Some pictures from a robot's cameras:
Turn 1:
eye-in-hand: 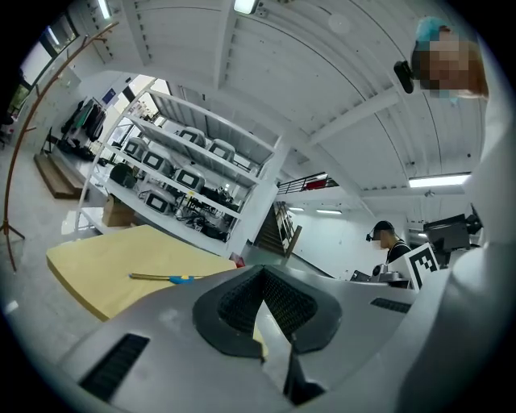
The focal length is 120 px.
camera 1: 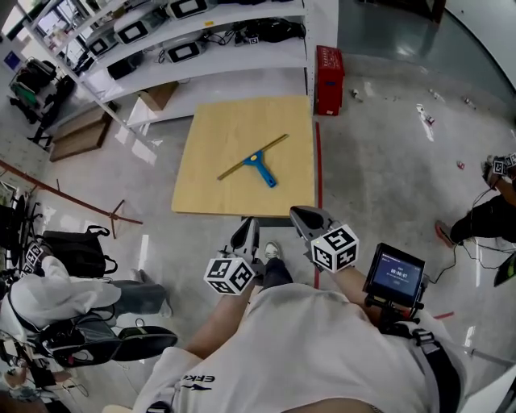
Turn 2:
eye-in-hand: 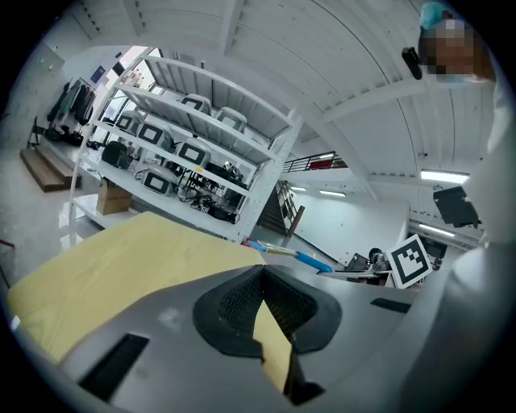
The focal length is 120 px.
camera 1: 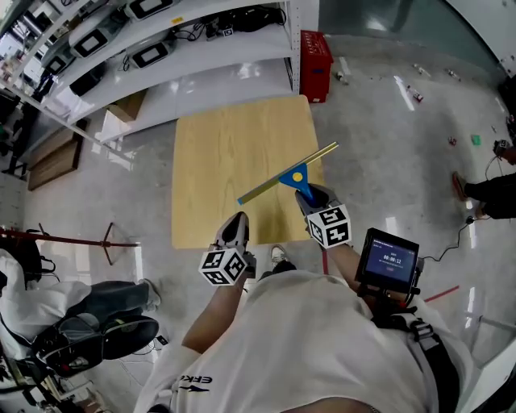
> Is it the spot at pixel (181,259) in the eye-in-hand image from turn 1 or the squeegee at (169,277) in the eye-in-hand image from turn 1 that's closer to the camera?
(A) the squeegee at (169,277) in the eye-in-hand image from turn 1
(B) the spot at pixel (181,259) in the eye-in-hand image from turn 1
A
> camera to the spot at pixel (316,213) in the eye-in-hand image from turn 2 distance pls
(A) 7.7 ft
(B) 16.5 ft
B
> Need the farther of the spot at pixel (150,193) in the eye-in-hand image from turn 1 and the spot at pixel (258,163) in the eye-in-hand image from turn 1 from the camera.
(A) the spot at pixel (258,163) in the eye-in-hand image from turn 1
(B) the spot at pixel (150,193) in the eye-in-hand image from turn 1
A
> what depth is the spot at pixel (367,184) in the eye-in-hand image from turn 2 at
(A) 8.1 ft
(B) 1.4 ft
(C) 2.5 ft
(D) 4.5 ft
A
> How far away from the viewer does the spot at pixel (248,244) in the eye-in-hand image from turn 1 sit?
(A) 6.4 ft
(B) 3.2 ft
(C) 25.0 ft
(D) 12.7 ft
D
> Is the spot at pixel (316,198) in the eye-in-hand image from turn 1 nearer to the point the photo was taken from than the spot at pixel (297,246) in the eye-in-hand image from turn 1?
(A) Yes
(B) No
A
